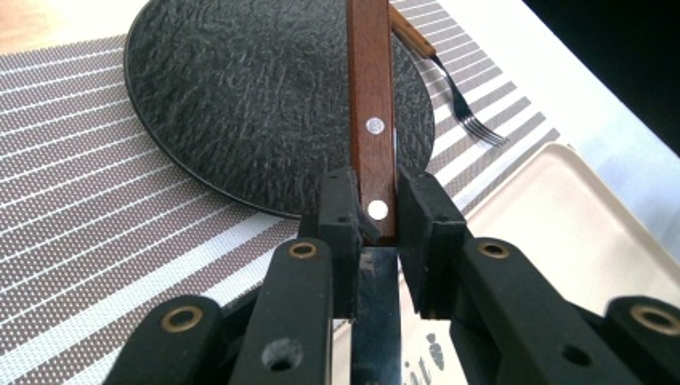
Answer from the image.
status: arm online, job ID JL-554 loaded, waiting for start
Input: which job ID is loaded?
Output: The loaded job ID is JL-554.
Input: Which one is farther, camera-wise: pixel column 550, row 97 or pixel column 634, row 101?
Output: Pixel column 634, row 101.
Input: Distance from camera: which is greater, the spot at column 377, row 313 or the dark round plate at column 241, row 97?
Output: The dark round plate.
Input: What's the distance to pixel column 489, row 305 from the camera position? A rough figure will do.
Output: Roughly 6 cm.
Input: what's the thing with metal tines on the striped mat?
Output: a fork
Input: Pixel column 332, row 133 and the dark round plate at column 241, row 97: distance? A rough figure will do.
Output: Roughly 7 cm.
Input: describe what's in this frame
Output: A black gripper holds a utensil by its riveted brown handle over a table with a dark round plate, a fork, a striped placemat and a pale tray.
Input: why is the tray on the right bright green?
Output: It isn't green, the tray on the right is a pale cream colour.
